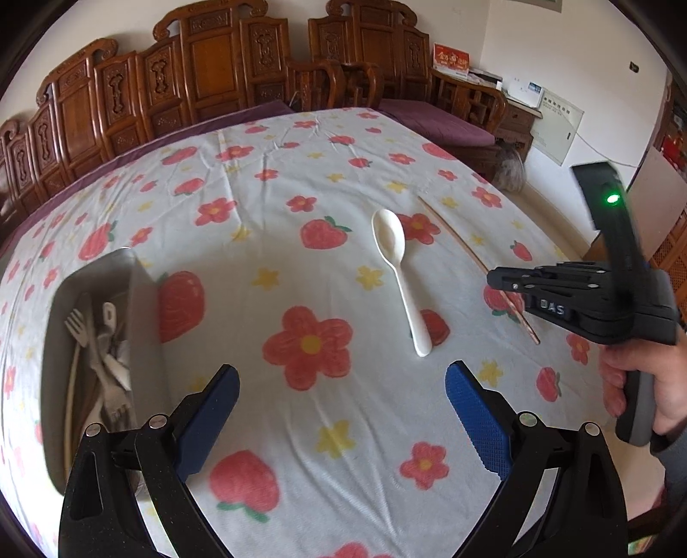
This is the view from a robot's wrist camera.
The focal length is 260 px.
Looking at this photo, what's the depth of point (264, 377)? 180 millimetres
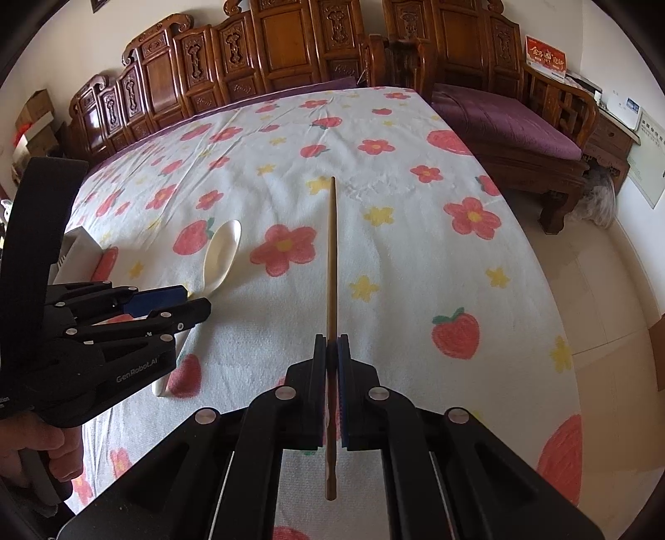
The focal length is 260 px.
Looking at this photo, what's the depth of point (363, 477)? 109 millimetres
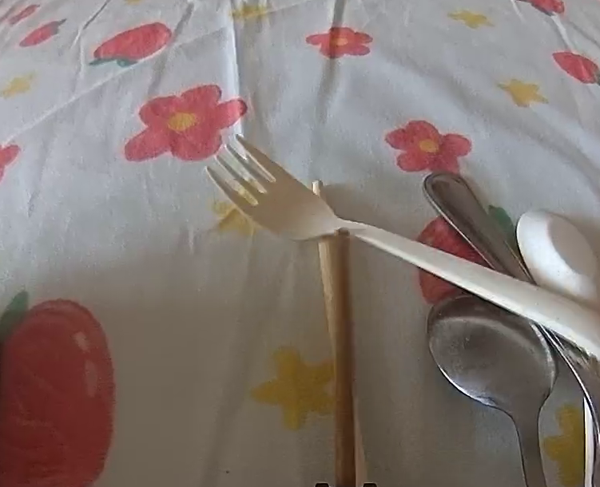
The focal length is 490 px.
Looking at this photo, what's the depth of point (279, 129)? 213 millimetres
